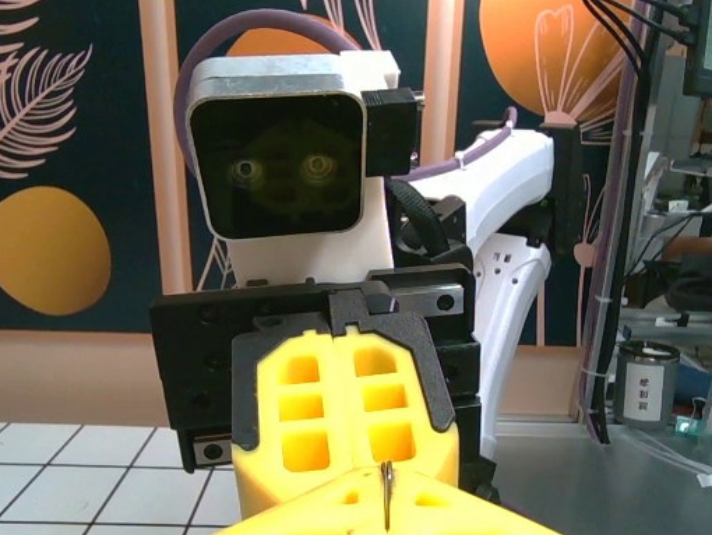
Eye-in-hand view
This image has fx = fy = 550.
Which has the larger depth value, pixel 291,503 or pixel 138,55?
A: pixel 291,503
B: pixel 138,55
B

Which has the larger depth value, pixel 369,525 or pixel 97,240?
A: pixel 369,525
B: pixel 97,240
B

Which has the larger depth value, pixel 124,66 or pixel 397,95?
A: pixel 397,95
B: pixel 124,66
B

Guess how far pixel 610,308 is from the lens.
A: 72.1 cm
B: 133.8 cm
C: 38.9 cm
A

